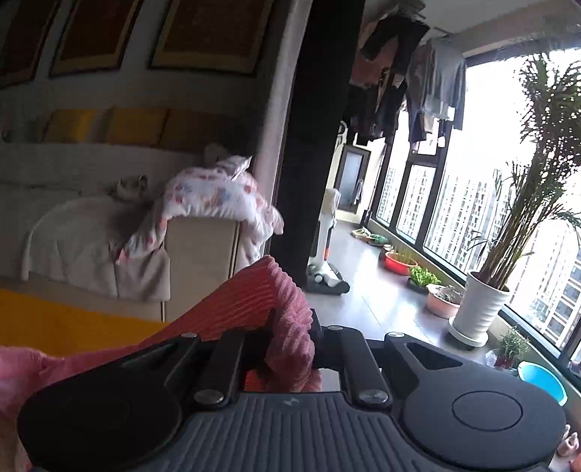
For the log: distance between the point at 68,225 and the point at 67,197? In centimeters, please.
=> 42.0 centimeters
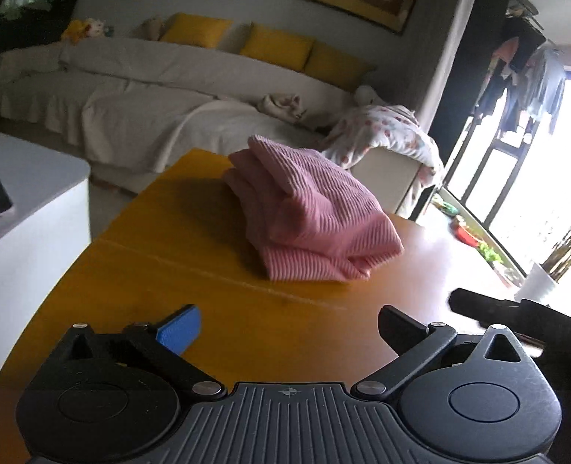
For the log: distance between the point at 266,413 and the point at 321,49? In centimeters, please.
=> 175.1 centimeters
